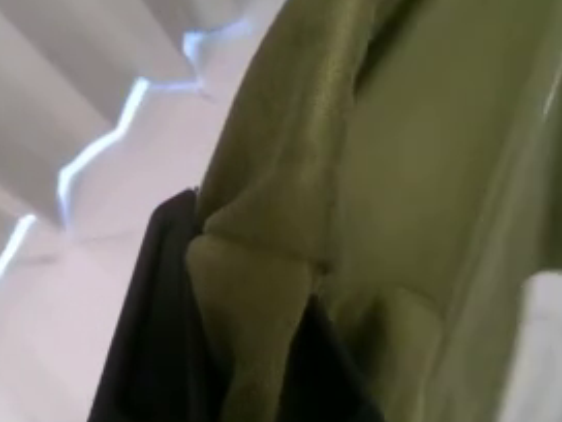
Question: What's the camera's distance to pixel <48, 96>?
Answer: 124.9cm.

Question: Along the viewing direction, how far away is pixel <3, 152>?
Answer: 122.4cm.

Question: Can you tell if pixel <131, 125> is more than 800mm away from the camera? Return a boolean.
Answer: True

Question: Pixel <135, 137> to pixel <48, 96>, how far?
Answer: 22.3cm.

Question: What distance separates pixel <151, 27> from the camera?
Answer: 129.0cm.

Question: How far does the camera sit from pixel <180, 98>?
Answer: 142.4cm.

